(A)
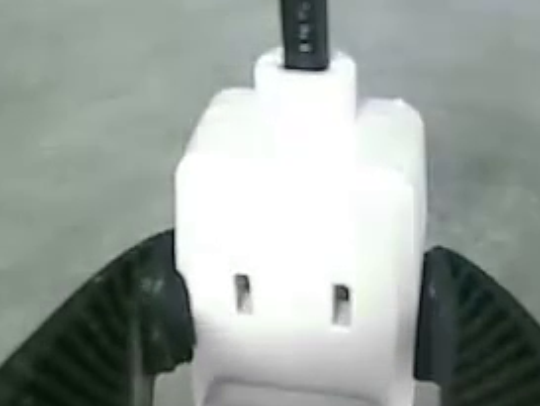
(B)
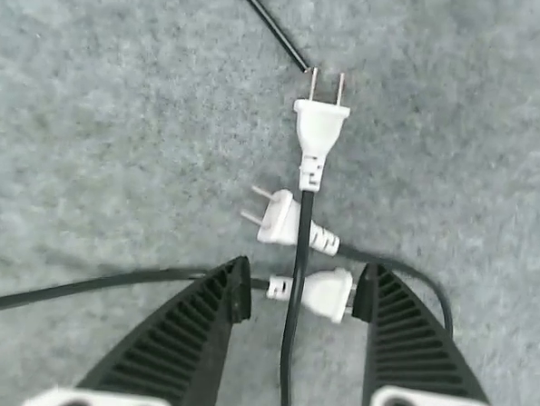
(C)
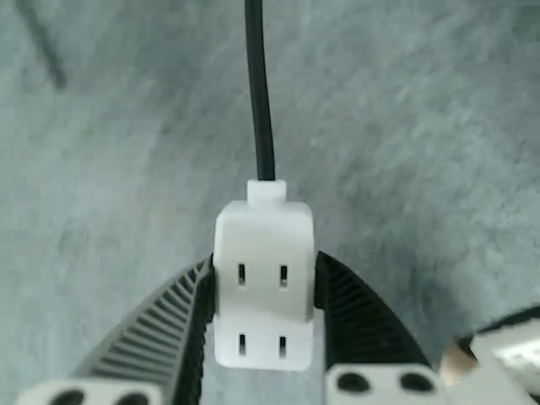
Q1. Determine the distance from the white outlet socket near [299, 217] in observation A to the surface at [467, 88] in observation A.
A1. Approximately 5.9 inches

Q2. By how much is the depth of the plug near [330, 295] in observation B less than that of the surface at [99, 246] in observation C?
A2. 1.6 inches

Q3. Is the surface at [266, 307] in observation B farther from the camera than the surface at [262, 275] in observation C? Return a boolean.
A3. True

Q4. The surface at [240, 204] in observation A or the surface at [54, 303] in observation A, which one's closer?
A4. The surface at [240, 204] in observation A

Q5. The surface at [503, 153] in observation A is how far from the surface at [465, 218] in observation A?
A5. Approximately 0.9 inches

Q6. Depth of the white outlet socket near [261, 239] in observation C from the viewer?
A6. Approximately 4.5 inches

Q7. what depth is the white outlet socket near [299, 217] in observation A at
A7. Approximately 4.6 inches

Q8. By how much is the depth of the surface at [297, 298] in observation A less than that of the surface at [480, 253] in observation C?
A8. 3.4 inches

